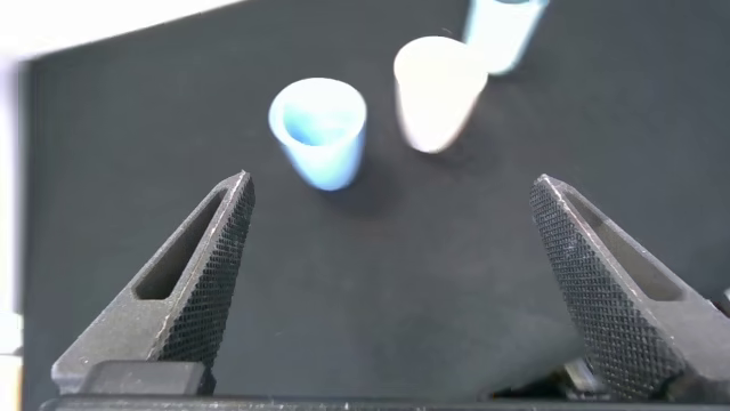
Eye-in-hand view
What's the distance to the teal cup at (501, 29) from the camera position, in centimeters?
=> 38.8 cm
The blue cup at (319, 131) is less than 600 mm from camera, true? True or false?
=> true
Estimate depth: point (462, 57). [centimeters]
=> 35.4 cm
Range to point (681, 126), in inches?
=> 16.3 in
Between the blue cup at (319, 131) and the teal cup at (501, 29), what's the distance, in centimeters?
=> 22.1 cm
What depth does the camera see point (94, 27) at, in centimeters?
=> 52.7 cm
